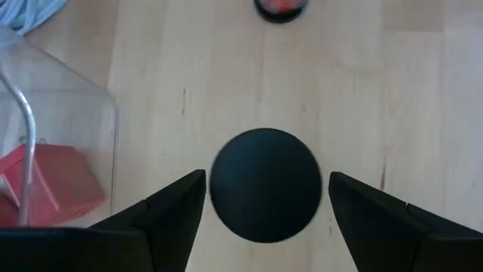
**Estimate the straight-line distance from the gripper tips to the small black-topped sand timer at pixel x=266, y=184. Measure in mm. Roughly is fine.**
13

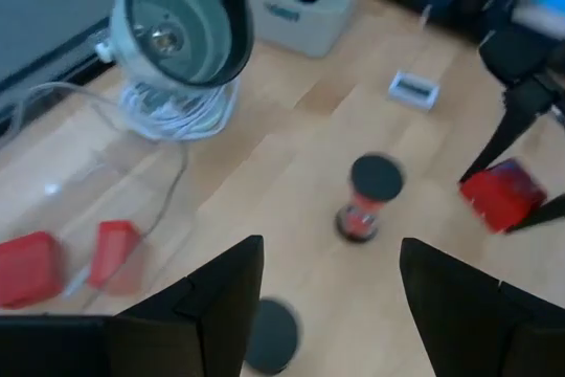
**Estimate the straight-line distance from the gripper tips to the black-capped hourglass at pixel x=368, y=196. Measure in mm. Roughly is fine.**
174

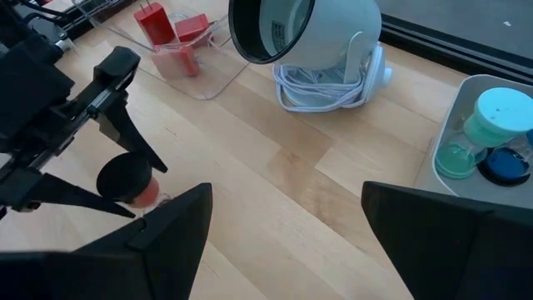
**Estimate the straight-line distance from the gripper tips to the short cylinder at pixel x=126, y=178. Measure in mm. Roughly is fine.**
176

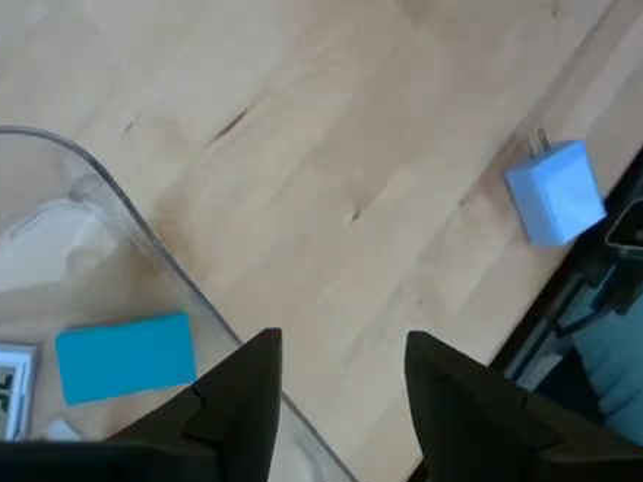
**Estimate the straight-line distance from the gripper tips to the teal rectangle at pixel x=126, y=355. Measure in mm. Roughly is fine.**
156

